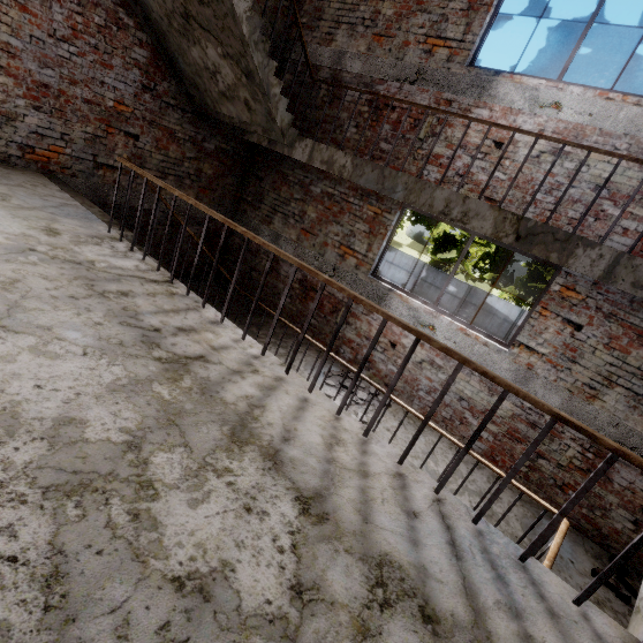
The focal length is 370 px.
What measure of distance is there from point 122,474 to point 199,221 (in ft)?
23.4

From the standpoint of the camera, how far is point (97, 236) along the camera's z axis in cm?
380

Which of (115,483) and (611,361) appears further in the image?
(611,361)

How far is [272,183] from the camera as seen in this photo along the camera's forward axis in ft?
25.8

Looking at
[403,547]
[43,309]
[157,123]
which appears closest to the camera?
[403,547]

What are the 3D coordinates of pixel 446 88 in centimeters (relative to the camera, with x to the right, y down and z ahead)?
(193, -364, 583)

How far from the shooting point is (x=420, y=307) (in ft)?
21.0

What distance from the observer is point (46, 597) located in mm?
1093

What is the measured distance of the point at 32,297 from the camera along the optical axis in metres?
2.40

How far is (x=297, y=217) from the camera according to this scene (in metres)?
7.58

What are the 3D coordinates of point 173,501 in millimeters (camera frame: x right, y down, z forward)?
(-629, 763, 1534)

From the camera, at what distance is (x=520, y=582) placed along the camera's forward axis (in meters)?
1.92

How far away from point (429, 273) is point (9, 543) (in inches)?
891

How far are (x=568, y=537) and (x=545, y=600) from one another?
14.5 feet

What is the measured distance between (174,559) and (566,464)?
5.91m

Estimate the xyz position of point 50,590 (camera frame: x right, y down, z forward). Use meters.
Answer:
(-0.85, 0.84, 1.11)

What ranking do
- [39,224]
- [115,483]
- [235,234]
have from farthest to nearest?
[235,234] > [39,224] > [115,483]

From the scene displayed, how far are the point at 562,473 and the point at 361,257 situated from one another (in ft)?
15.0

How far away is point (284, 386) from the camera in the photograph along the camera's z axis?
2652mm

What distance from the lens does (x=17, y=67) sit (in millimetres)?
4474

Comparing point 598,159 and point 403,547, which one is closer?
point 403,547

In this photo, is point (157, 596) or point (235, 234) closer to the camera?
point (157, 596)

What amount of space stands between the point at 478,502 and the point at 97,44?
314 inches
